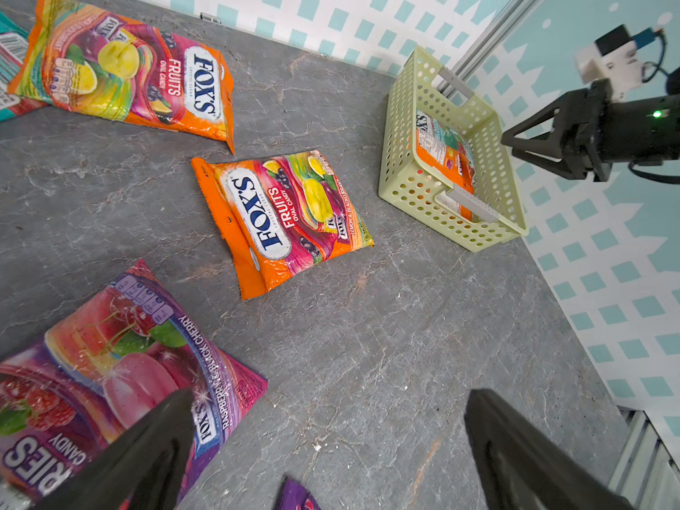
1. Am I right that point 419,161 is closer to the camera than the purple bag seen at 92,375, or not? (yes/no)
no
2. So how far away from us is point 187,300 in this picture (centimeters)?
about 22.8 cm
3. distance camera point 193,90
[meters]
about 0.287 m
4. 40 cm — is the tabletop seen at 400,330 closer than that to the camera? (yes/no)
yes
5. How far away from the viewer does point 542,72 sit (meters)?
about 0.589 m
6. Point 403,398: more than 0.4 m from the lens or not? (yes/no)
no
